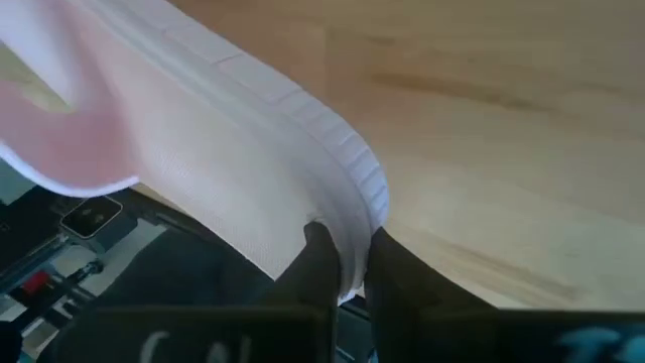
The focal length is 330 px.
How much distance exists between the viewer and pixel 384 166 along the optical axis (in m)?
0.15

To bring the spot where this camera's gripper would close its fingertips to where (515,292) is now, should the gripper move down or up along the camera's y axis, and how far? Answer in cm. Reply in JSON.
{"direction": "down", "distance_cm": 3.3}

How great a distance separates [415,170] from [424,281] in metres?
0.08

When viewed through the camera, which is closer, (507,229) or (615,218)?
(615,218)

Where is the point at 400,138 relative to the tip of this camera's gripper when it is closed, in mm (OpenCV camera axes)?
(22, -36, 27)

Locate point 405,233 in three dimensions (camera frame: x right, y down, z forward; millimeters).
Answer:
(42, 26, 166)

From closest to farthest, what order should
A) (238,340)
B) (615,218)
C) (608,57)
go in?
(238,340) < (608,57) < (615,218)

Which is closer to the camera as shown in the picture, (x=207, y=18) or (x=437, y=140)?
(x=437, y=140)

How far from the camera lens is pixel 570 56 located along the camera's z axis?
9.2 centimetres

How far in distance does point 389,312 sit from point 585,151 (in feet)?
0.27

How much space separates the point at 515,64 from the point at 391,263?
0.07m

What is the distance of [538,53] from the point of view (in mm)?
95

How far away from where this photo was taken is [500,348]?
4.0cm

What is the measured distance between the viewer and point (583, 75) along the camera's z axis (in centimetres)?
9.3

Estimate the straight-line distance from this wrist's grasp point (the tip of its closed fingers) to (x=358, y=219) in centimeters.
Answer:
1.1

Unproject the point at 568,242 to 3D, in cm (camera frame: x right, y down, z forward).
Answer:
(9.4, 2.3, 12.3)

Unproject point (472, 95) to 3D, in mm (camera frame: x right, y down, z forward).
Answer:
(51, -30, 112)

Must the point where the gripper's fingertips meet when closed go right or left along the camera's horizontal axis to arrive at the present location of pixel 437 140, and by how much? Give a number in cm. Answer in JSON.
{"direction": "right", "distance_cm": 3.4}

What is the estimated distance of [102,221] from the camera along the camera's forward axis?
11.68 inches

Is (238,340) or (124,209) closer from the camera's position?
(238,340)

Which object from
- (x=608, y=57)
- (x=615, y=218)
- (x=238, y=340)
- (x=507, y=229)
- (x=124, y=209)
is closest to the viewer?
(x=238, y=340)

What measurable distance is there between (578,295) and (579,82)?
0.09 m

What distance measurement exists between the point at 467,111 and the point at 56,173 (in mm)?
217

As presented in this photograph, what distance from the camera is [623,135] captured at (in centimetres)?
9.6

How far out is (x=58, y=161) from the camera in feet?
0.62

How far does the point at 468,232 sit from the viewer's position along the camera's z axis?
0.473ft
